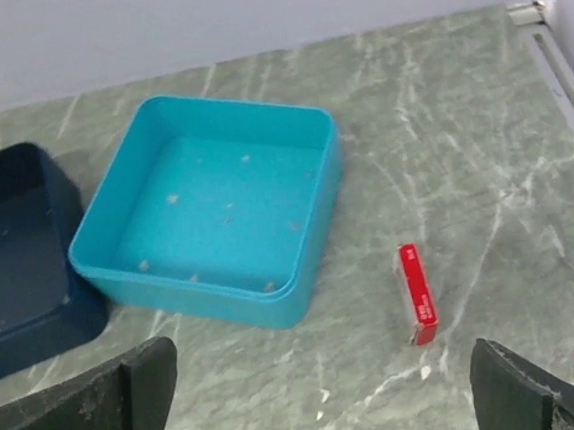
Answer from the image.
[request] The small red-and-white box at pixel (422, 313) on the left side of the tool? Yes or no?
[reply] No.
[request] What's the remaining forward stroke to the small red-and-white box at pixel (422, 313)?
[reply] 153 millimeters.
